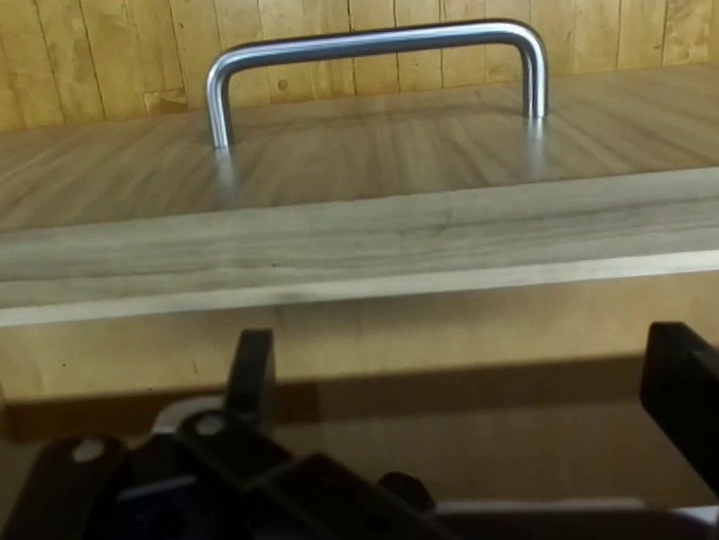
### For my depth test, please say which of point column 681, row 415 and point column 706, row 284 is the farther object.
The more distant is point column 706, row 284.

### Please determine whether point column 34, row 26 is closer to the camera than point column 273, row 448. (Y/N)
N

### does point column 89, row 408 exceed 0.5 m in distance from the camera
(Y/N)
N

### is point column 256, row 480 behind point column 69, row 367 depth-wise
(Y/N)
N

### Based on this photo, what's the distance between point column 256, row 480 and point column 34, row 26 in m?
Straight line: 0.965 m.

